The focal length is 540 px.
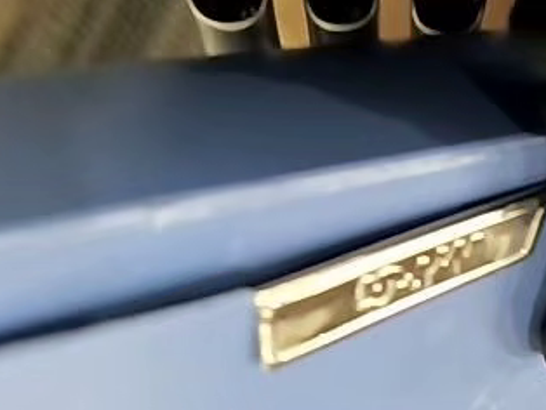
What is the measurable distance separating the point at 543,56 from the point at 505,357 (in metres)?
0.05

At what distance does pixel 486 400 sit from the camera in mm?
96

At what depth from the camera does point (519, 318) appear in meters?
0.09

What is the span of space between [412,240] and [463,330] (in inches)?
1.01

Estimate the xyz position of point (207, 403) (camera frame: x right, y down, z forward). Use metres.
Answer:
(-0.008, 0.025, 0.069)

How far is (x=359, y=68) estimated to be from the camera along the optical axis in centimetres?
8.3

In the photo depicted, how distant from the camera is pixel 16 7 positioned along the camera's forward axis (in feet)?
2.11

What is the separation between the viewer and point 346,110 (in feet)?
0.24

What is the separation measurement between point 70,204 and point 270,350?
0.091ft

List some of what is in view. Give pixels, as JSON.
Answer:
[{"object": "silver metal strip", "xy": [404, 277]}]

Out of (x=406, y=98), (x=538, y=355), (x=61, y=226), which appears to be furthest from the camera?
(x=538, y=355)

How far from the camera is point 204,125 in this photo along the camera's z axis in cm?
6.9

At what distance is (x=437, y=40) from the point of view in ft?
0.30

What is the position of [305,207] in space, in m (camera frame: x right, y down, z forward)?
(0.004, 0.000, 0.062)

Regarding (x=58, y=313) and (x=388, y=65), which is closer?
(x=58, y=313)

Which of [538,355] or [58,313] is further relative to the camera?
[538,355]

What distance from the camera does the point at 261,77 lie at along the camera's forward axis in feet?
0.26

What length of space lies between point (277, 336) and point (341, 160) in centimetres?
2.3
